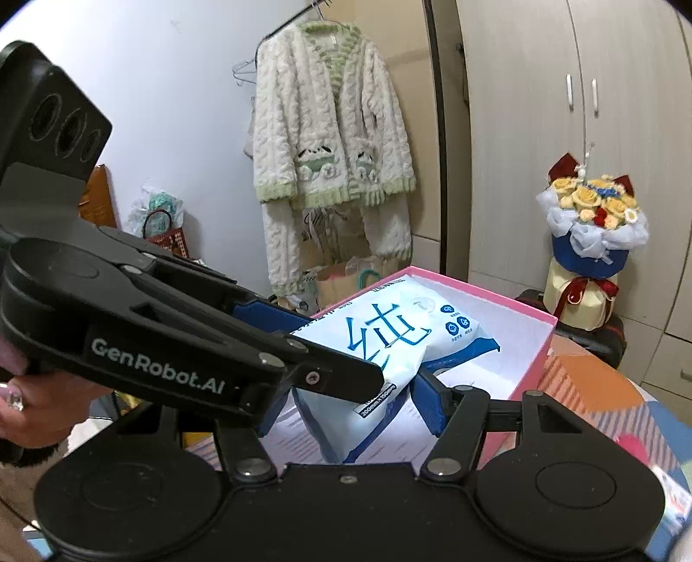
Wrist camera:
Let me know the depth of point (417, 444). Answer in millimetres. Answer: 302
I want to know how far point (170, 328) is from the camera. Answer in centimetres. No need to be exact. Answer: 7
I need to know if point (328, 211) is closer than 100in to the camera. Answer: yep
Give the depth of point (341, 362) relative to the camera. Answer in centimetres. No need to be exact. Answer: 11
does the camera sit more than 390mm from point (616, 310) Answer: yep
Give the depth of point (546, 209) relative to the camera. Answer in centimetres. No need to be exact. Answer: 57
